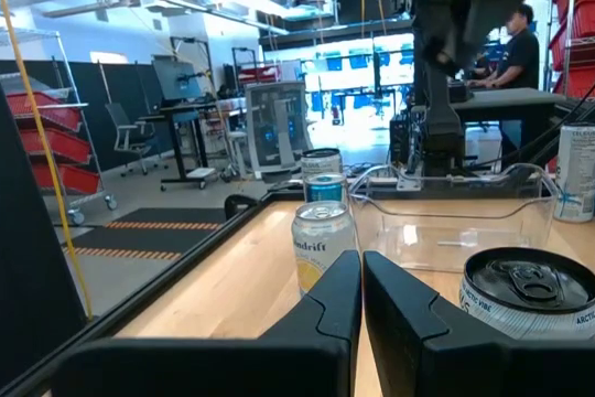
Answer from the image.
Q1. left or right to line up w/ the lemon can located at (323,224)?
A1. left

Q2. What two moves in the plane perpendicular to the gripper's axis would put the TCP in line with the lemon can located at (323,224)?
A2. 2.2cm to the left / 8.4cm down

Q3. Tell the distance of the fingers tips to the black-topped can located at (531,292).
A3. 7.6cm

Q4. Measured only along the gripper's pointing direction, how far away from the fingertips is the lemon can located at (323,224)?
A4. 22.4cm

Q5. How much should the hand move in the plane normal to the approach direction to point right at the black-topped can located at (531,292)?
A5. 6.8cm to the right / 2.6cm down

